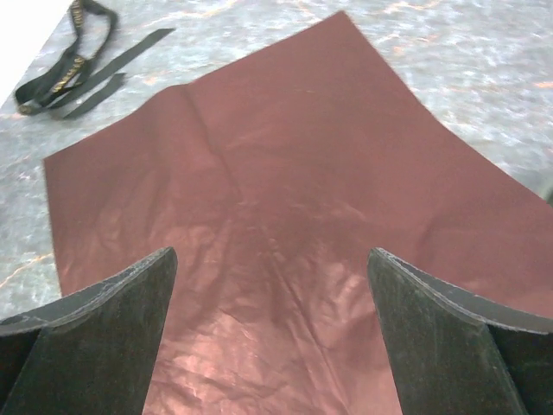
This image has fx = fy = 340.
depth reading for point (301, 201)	42.9 cm
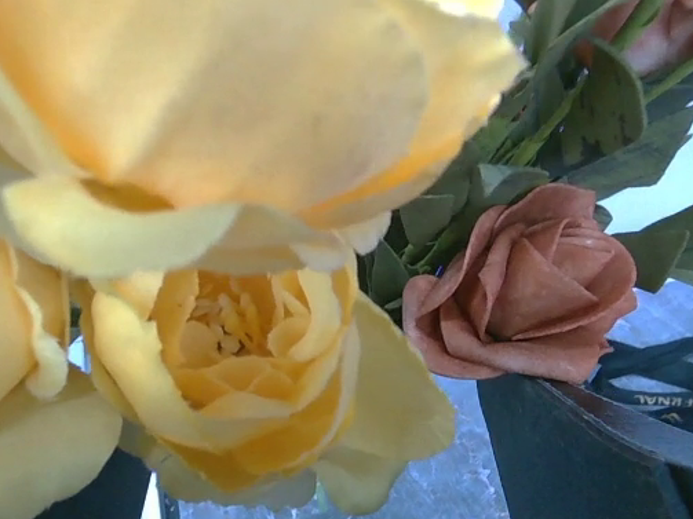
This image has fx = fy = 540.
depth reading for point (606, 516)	8.1 cm
